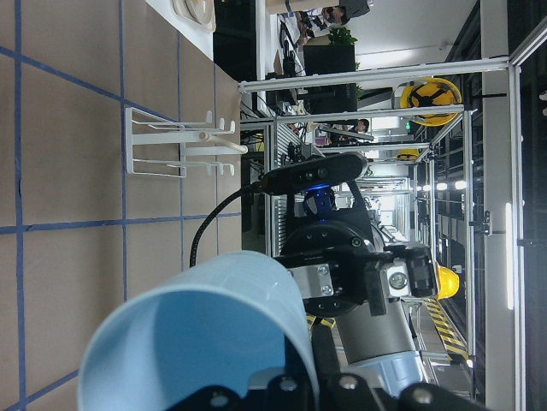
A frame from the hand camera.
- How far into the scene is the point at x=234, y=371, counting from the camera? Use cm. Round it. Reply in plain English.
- The range from the camera to the point at x=234, y=371 is 20 centimeters.
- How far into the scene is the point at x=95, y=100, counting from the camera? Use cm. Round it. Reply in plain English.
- The range from the camera to the point at x=95, y=100 is 70 centimeters.
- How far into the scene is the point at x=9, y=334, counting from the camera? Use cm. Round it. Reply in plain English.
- The range from the camera to the point at x=9, y=334 is 53 centimeters.
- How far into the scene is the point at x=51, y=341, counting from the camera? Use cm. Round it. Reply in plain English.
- The range from the camera to the point at x=51, y=341 is 60 centimeters.
